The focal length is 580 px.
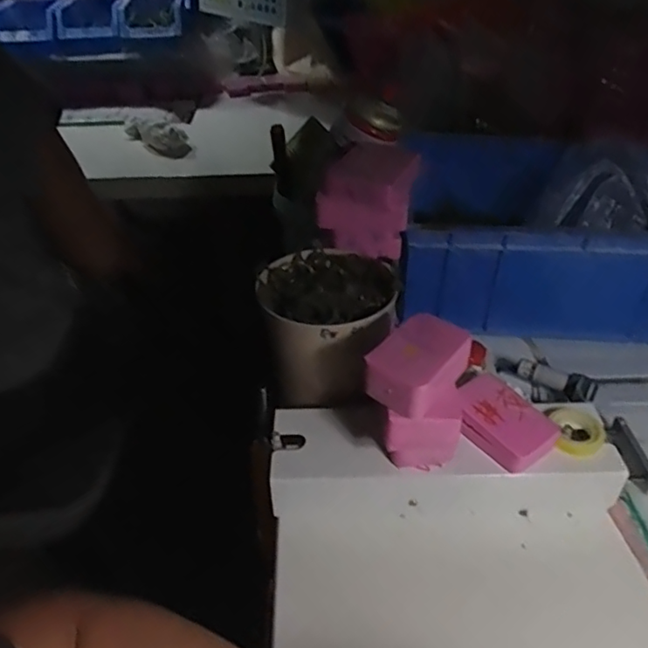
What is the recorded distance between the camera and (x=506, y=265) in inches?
21.57

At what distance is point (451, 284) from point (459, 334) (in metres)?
0.181

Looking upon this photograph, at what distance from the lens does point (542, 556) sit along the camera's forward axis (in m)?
0.413

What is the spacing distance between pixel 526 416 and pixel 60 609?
31.8 centimetres

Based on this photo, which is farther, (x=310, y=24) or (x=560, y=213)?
(x=310, y=24)

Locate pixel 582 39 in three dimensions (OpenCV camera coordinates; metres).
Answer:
(0.528, -0.581, 1.193)

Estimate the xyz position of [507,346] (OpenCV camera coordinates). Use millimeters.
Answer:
(185, 22, 588)

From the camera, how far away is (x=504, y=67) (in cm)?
120.4

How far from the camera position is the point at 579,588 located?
0.395 meters

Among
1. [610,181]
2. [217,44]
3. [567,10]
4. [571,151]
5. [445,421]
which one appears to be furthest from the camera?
[217,44]

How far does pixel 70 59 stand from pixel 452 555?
4.106ft

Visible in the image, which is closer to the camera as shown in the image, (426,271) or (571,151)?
(426,271)

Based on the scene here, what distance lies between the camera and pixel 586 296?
0.557m

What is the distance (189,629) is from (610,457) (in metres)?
0.313

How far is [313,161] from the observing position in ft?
1.960

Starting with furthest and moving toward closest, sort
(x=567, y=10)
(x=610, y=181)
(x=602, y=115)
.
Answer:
1. (x=567, y=10)
2. (x=602, y=115)
3. (x=610, y=181)

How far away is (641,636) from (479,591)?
0.100 m

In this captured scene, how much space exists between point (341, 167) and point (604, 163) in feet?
0.861

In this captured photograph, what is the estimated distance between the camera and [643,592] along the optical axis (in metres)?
0.389

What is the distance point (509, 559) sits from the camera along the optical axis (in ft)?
1.348

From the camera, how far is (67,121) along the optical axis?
3.915 feet

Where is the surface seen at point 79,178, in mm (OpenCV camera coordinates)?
(-350, -208, 835)

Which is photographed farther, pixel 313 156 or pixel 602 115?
pixel 602 115
